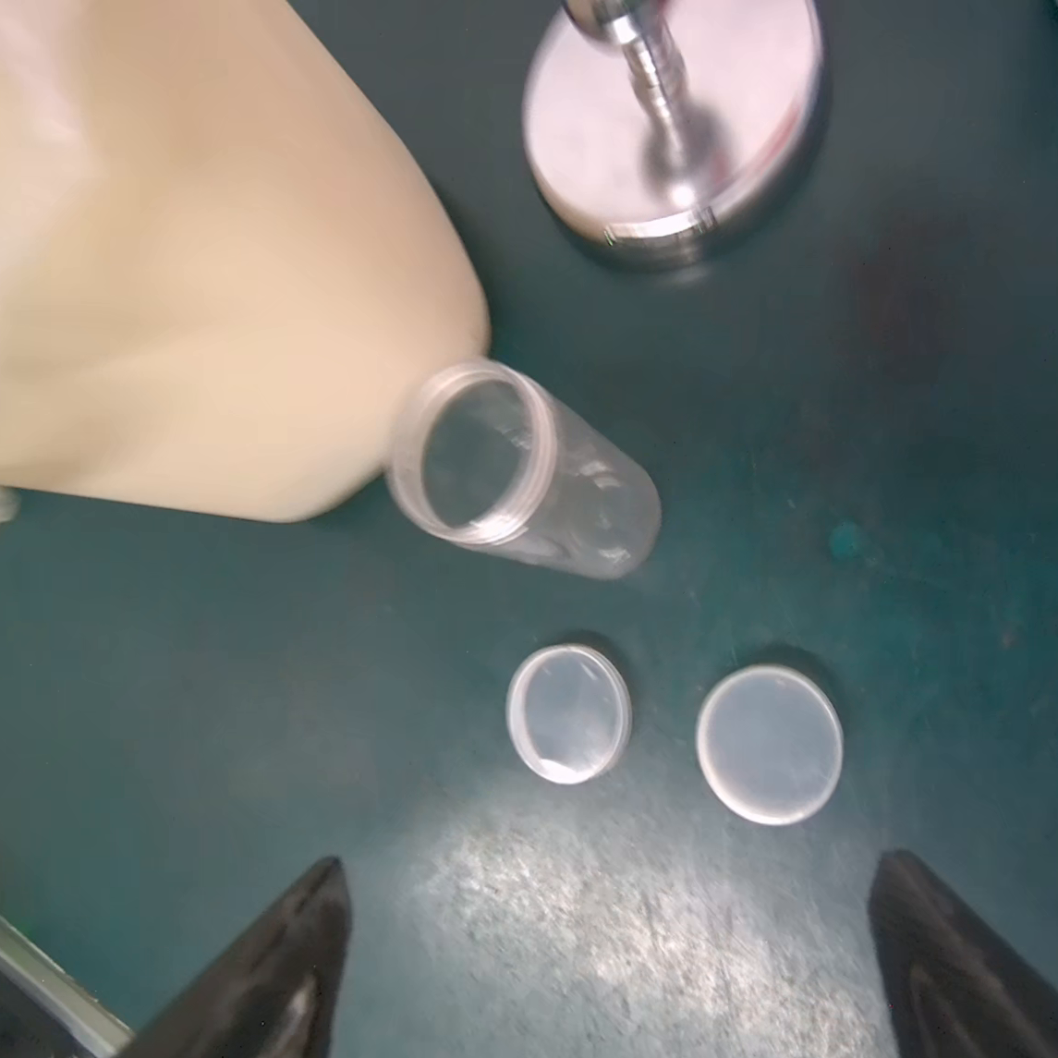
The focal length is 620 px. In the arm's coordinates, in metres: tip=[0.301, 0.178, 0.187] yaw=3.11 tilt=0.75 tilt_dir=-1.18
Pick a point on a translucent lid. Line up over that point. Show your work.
Translucent lid: pixel (771, 729)
Spot straight below the gripper: (758, 765)
Error right in the picture ~ 0.006 m
Error up in the picture ~ 0.013 m
Picture right, in the arm's axes = (cos(yaw), sin(yaw)) = (cos(3.11), sin(3.11)) = (-1.000, 0.032)
Picture up, in the arm's axes = (-sin(yaw), cos(yaw)) = (-0.032, -1.000)
Move = error right * picture right + error up * picture up = 0.006 * (-1.000, 0.032) + 0.013 * (-0.032, -1.000) = (-0.006, -0.013) m
Target = tip + move = (0.301, 0.178) + (-0.006, -0.013) = (0.295, 0.165) m
Distance to move = sqrt((-0.006)**2 + (-0.013)**2) = 0.014 m
Lined up already (within 0.02 m)? 0.014 < 0.02, so yes
